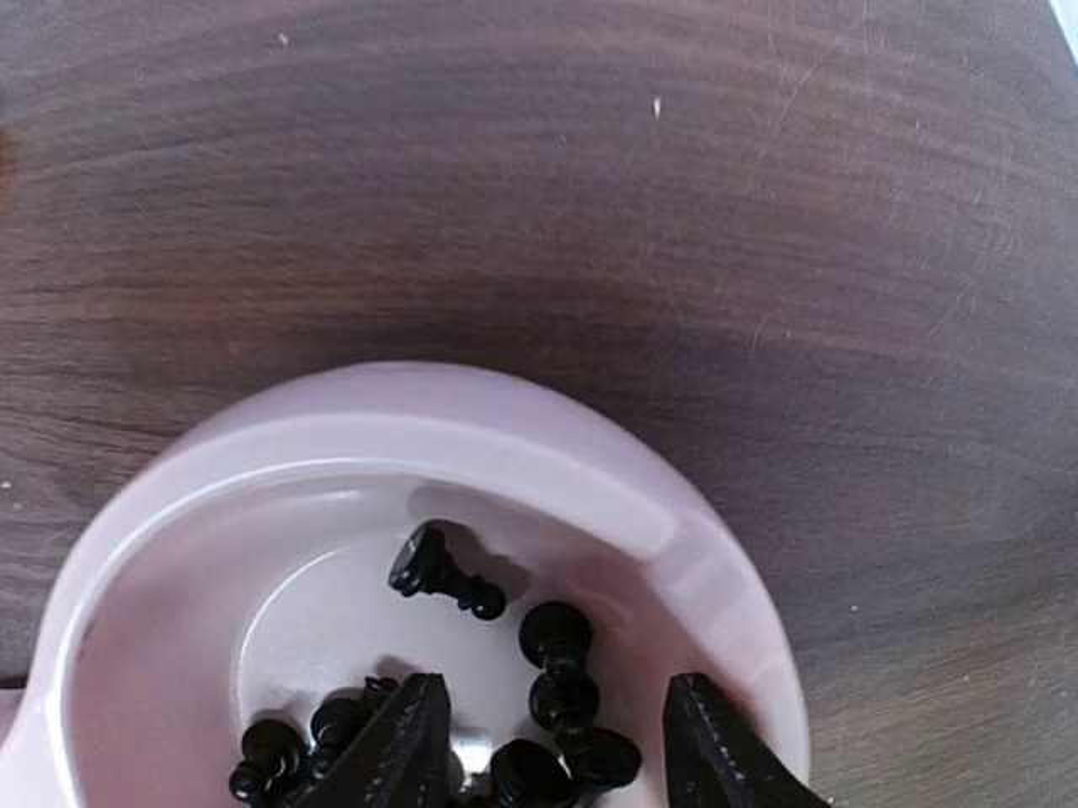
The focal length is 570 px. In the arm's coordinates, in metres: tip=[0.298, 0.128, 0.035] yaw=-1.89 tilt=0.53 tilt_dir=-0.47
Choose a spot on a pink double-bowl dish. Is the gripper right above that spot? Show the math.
Pink double-bowl dish: pixel (223, 596)
Where the gripper would land: (548, 672)
Gap right in the image ≈ -0.066 m
Gap up in the image ≈ 0.016 m
Image right, in the arm's axes = (cos(yaw), sin(yaw)) = (cos(-1.89), sin(-1.89)) = (-0.314, -0.949)
Image up, in the arm's axes = (-sin(yaw), cos(yaw)) = (0.949, -0.314)
Move = gap right × image right + gap up × image up = -0.066 × (-0.314, -0.949) + 0.016 × (0.949, -0.314) = (0.036, 0.058) m
Goal = tip + move = (0.298, 0.128) + (0.036, 0.058) = (0.334, 0.186) m
Distance to move = √(0.036² + 0.058²) = 0.068 m
Lined up (within 0.02 m)? 0.068 ≥ 0.02, so no
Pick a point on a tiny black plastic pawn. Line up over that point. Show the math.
Tiny black plastic pawn: pixel (275, 749)
Where the gripper would land: (548, 672)
Gap right in the image ≈ -0.061 m
Gap up in the image ≈ -0.021 m
Image right, in the arm's axes = (cos(yaw), sin(yaw)) = (cos(-1.89), sin(-1.89)) = (-0.314, -0.949)
Image up, in the arm's axes = (-sin(yaw), cos(yaw)) = (0.949, -0.314)
Move = gap right × image right + gap up × image up = -0.061 × (-0.314, -0.949) + (-0.021) × (0.949, -0.314) = (-0.001, 0.064) m
Goal = tip + move = (0.298, 0.128) + (-0.001, 0.064) = (0.297, 0.192) m
Distance to move = √((-0.001)² + 0.064²) = 0.064 m
Lined up before moving (within 0.02 m)? 0.064 ≥ 0.02, so no
